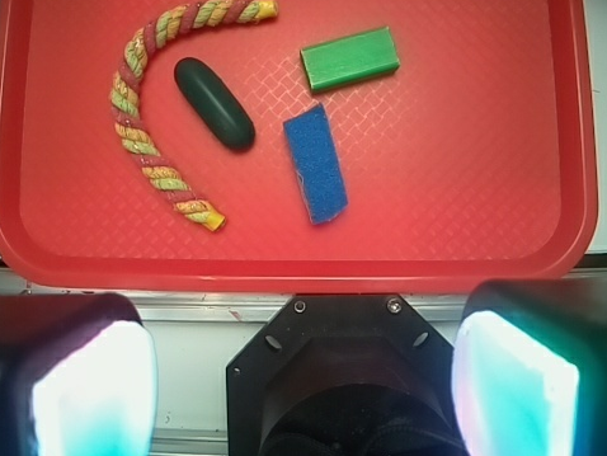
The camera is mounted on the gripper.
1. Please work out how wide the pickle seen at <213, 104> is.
Around 25 mm
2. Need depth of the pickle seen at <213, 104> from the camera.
Around 269 mm
